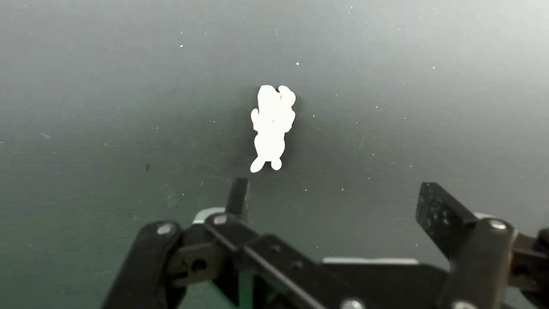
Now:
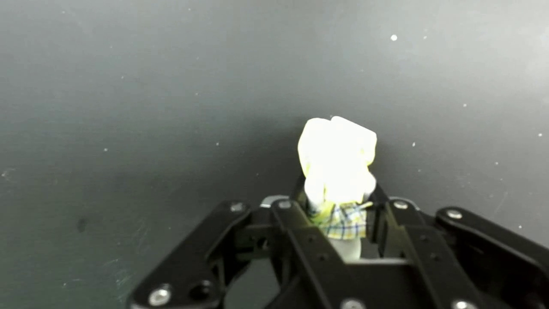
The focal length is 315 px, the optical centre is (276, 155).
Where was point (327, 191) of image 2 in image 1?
[267, 141]
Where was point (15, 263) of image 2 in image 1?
[113, 190]
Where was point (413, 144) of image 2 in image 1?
[313, 115]
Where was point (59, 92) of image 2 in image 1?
[131, 100]
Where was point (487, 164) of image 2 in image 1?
[352, 122]
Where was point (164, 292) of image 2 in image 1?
on the gripper
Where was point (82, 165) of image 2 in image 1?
[145, 136]
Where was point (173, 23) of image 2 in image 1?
[186, 63]
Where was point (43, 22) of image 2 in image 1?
[121, 66]
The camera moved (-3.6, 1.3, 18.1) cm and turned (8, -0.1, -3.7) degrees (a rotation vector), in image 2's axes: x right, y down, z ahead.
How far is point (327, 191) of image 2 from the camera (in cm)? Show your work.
Same point in image 1: (267, 141)
Lens distortion: small
Without the rotation = (267, 141) rotated by (-8, 0.1, 3.7) degrees = (267, 185)
Disparity in x = 267 - 327 = -60 px
Pixels from centre = 267 - 276 = -9 px
Depth = (focal length * move right - pixels from centre * move ahead) / disparity = (315 * (-3.6) - (-9) * 18.1) / (-60) = (-1134 - (-162.9)) / (-60) = -971.1 / (-60) = 16.2 cm
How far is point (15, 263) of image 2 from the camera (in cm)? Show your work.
Same point in image 1: (113, 190)
Lens distortion: small
Without the rotation = (113, 190) rotated by (-8, 0.1, 3.7) degrees = (106, 224)
Disparity in x = 106 - 15 = 91 px
Pixels from centre = 106 - 276 = -170 px
Depth = (focal length * move right - pixels from centre * move ahead) / disparity = (315 * (-3.6) - (-170) * 18.1) / 91 = (-1134 - (-3077)) / 91 = 1943 / 91 = 21.4 cm
